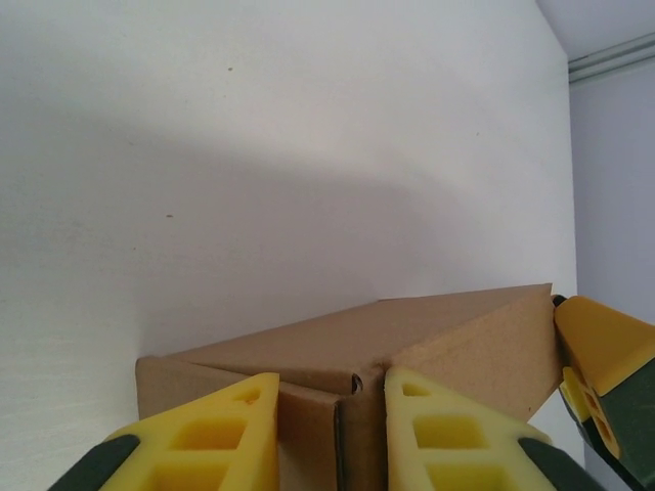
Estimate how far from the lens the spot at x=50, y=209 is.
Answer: About 12.3 cm.
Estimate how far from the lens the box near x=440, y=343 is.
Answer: About 11.7 cm.
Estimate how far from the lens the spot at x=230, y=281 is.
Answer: About 16.7 cm.
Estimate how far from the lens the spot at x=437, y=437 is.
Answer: About 7.2 cm.
